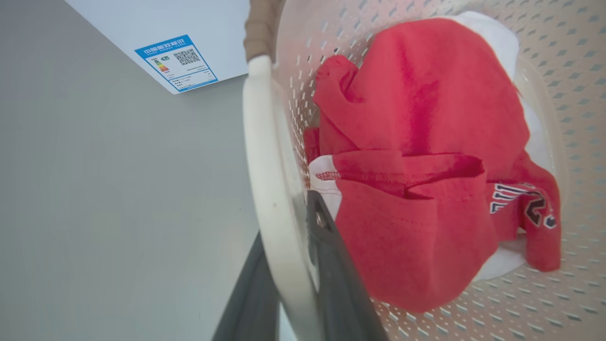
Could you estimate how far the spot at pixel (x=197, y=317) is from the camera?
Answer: 22.2 centimeters
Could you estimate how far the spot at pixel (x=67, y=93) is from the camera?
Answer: 23.1 centimeters
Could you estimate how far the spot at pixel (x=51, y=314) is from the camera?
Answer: 22.3 centimeters
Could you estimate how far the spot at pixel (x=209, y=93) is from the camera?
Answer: 23.0 centimeters
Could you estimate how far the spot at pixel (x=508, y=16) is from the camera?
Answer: 16.5 centimeters
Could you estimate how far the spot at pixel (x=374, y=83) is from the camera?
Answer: 14.1 centimeters
